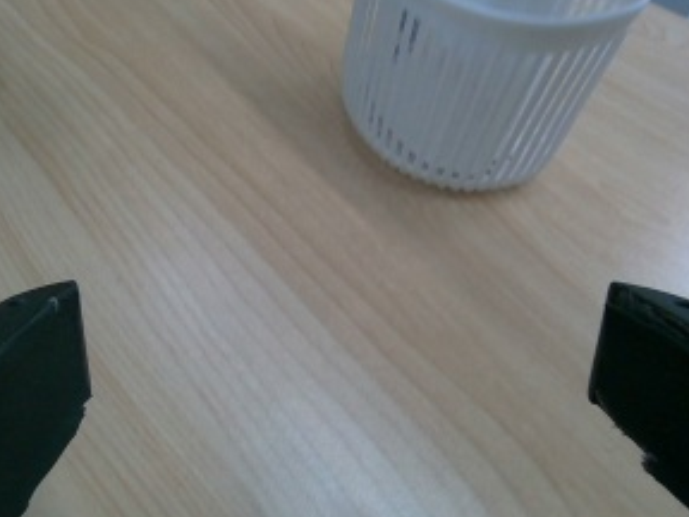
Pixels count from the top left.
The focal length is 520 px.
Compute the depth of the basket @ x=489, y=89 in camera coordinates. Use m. Around 0.209m.
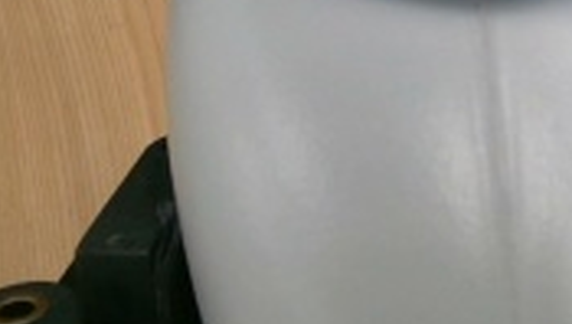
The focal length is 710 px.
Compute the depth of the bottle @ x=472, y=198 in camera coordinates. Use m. Around 0.057m.
